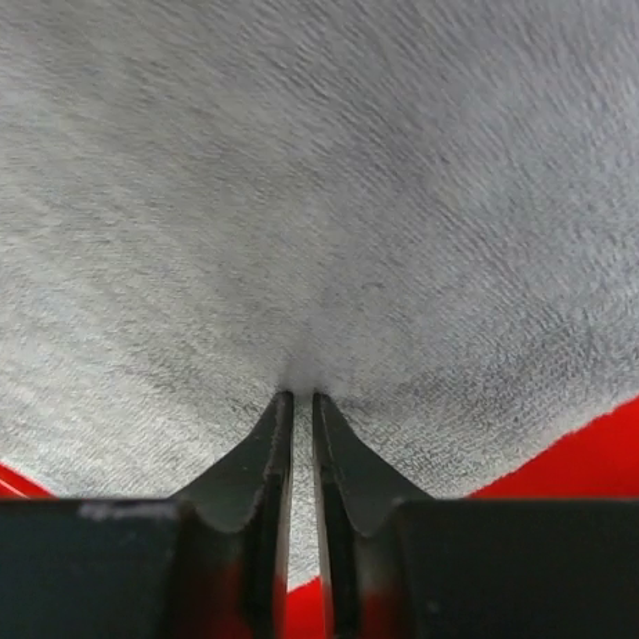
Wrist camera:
Question: Q: how far are the fingertips from the cloth at x=455, y=215? Round it.
Answer: about 0.07 m

